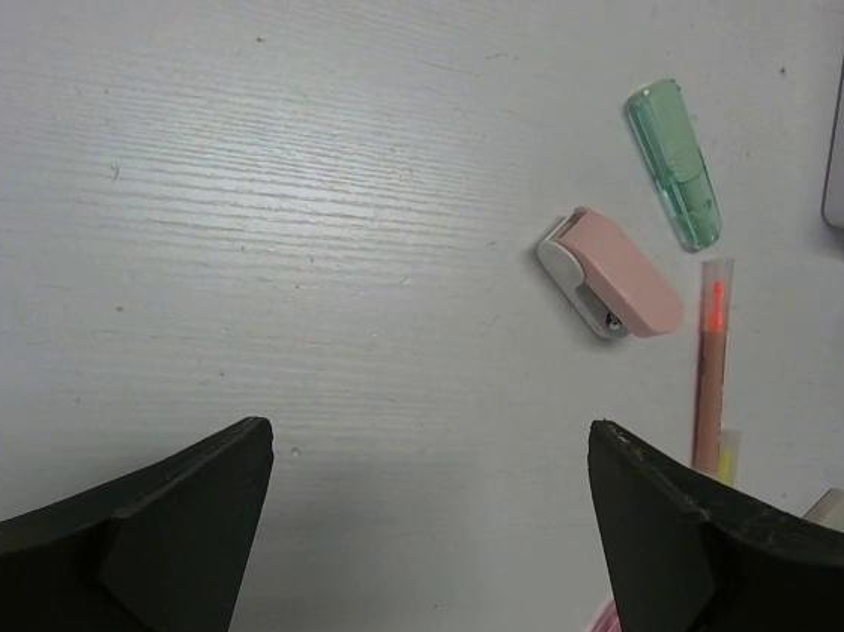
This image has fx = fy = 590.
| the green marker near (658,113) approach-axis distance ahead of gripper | 19.1 cm |
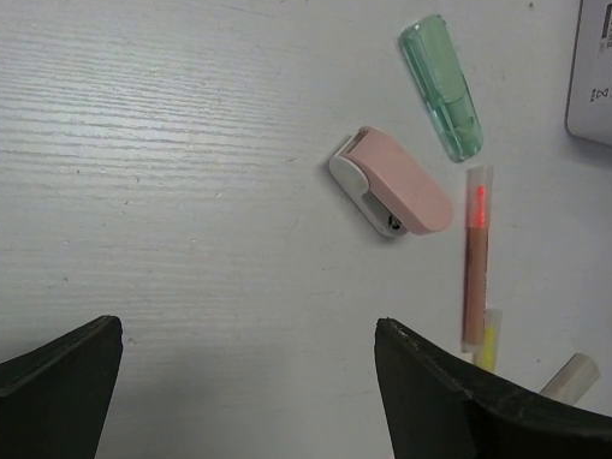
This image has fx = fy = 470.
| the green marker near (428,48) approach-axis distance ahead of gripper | 18.7 cm |
